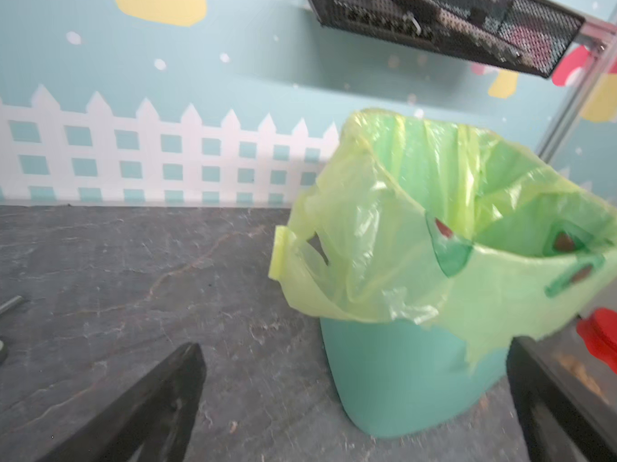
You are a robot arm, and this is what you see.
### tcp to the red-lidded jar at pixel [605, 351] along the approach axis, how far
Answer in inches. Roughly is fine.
6 in

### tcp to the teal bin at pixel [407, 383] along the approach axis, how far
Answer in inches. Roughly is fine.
3 in

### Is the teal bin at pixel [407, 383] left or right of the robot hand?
Right

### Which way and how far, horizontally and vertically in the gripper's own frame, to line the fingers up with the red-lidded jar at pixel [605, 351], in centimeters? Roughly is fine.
28 cm right, 21 cm down

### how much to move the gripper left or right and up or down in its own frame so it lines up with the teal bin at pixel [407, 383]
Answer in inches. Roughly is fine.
2 in right, 6 in down

